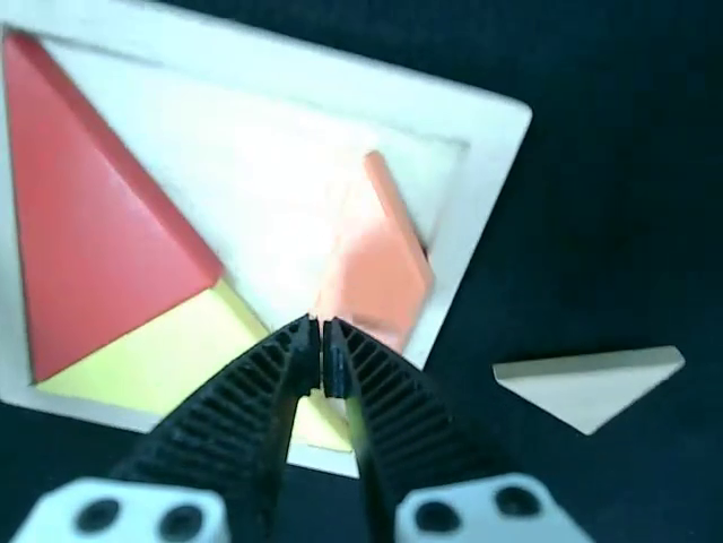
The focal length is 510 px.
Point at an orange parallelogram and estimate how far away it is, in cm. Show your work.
Pixel: (380, 272)
Edge pixels: (339, 233), (430, 269)
Apparent span = sqrt((430 - 339)^2 + (269 - 233)^2) = 98 px
Actual span ≈ 2.6 cm
Depth = focal length * actual span / apparent span = 510 * 2.6 / 98 = 13.5 cm
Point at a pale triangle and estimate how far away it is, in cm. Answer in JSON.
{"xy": [588, 385], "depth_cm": 15.1}
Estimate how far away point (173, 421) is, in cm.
9.3
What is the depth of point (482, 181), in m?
0.126
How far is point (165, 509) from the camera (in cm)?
7.4
